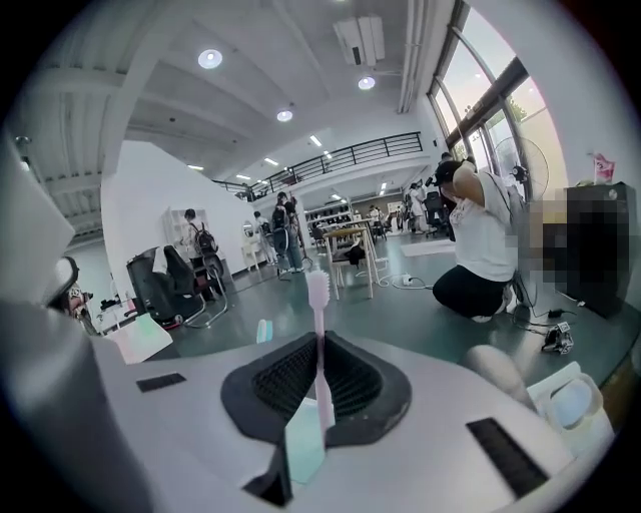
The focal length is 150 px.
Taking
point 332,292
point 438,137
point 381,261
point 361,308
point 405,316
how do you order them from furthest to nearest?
point 438,137 > point 381,261 > point 332,292 > point 361,308 > point 405,316

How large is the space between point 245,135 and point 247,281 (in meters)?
6.047

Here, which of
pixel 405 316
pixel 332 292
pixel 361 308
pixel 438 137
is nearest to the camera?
pixel 405 316

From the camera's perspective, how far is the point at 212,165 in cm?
554.7

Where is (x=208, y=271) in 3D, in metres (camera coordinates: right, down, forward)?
(-1.453, 0.171, 1.676)

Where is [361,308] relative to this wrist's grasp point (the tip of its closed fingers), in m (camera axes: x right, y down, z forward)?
(0.347, 0.384, 1.143)

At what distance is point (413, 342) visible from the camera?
740mm

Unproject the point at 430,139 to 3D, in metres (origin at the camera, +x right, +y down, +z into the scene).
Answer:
(3.394, -3.699, 3.396)

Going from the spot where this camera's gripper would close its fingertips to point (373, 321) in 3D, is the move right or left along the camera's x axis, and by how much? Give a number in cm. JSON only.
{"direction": "right", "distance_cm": 38.7}

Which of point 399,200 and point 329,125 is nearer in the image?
point 329,125

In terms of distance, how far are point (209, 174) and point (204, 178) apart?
4422 millimetres

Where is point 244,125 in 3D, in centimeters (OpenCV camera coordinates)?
(-299.1, -514.0, 437.9)

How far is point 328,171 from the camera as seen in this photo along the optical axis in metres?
5.313

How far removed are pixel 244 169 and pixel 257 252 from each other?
15.319 ft

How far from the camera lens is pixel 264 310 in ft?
5.163

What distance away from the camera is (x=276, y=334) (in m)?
1.116

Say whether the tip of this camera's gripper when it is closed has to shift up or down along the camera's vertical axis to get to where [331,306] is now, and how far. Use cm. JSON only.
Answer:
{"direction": "down", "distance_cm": 41.0}

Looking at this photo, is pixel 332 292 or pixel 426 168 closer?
pixel 332 292

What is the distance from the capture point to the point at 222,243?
333.0cm

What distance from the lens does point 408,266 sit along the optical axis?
1949 millimetres

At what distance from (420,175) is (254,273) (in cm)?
687.0

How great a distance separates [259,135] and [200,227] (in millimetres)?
5357

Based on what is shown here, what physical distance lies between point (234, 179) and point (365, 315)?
8.392 meters

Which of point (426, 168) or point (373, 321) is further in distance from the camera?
point (426, 168)

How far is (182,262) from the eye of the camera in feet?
4.197

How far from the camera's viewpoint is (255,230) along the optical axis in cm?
460.8

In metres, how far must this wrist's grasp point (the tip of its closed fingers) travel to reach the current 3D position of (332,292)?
1.639
